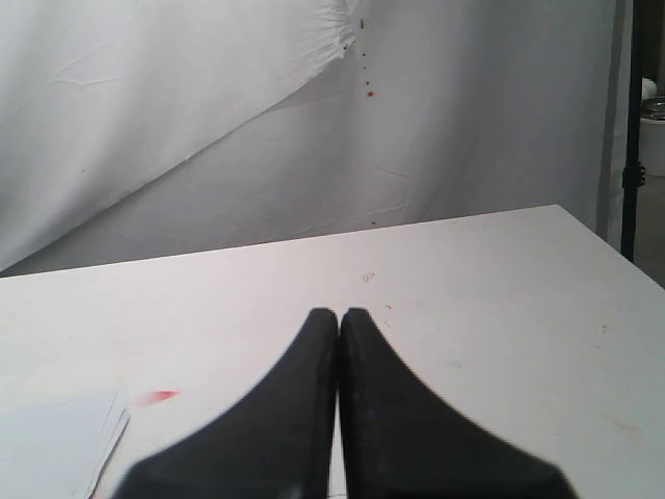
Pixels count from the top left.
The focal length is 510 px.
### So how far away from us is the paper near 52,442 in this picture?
0.402 m.

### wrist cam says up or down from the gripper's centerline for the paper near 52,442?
Down.

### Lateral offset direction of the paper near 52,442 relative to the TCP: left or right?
Left.

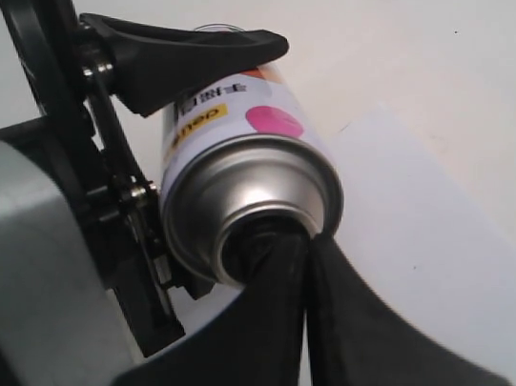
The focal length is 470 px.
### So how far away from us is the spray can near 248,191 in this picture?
0.135 m.

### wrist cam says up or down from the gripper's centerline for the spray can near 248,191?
Up.

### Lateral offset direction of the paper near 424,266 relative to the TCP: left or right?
Right.

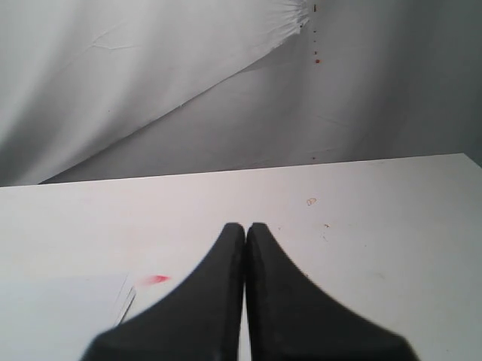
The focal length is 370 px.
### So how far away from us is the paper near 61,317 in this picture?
0.397 m.

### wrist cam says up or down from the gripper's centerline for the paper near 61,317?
Down.

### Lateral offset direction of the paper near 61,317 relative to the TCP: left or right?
Left.

